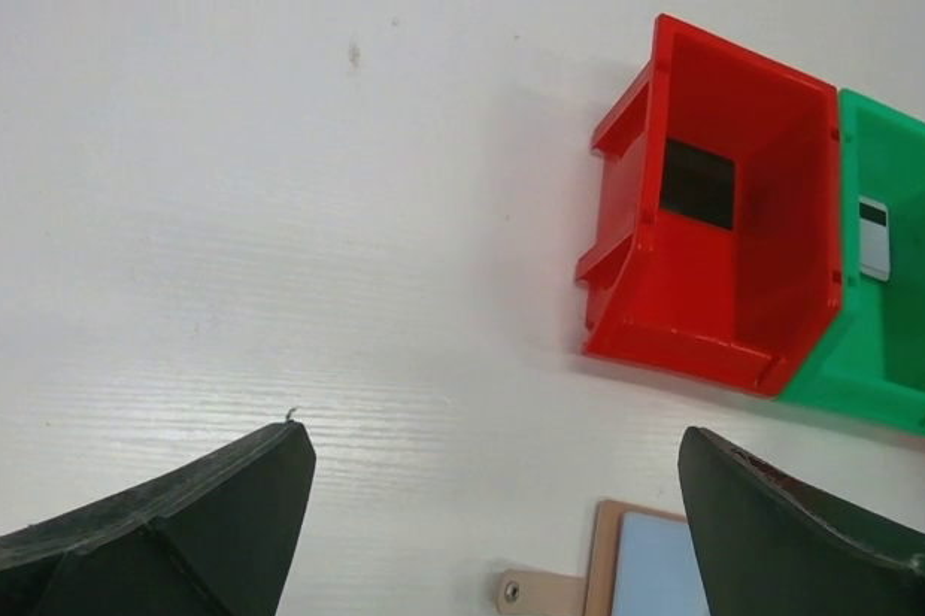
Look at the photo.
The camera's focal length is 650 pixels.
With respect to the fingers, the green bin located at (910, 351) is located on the right.
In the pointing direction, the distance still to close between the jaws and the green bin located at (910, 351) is 0.189 metres.
